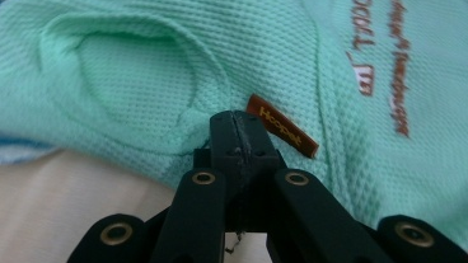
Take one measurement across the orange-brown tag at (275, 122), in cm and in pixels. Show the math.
Physical span ~ 2.9 cm
Edges: (250, 101), (314, 155)
Span in pixels = sqrt((314 - 250)**2 + (155 - 101)**2) = 84 px
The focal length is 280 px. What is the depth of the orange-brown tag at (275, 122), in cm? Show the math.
Distance = focal length * physical span / span in pixels = 280 * 2.9 / 84 = 9.7 cm
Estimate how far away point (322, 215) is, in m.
0.06
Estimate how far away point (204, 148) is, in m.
0.09
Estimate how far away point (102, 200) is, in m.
0.10
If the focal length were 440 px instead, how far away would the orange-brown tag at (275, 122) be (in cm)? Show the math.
Distance = focal length * physical span / span in pixels = 440 * 2.9 / 84 = 15.2 cm
